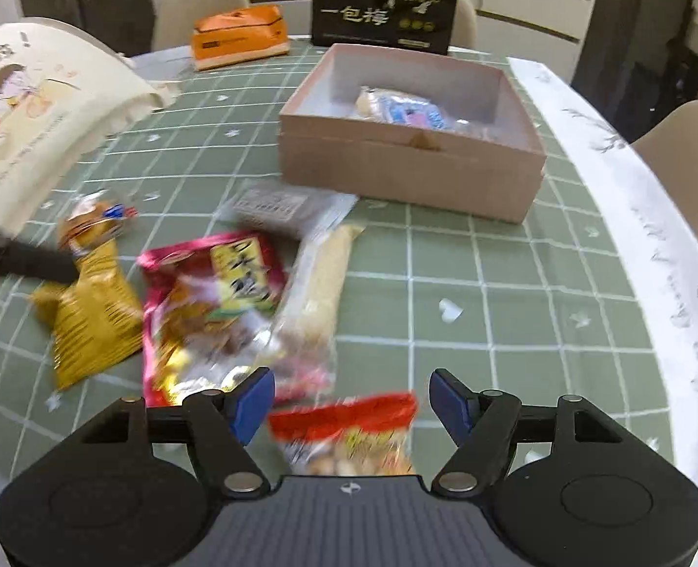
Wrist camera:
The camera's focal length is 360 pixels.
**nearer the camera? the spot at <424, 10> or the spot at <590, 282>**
spot at <590, 282>

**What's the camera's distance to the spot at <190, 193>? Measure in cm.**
28.4

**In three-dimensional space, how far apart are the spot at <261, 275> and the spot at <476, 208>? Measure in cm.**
16.7

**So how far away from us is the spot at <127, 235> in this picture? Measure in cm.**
25.6

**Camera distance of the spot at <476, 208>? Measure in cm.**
26.5

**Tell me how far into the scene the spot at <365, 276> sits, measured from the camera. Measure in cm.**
23.5

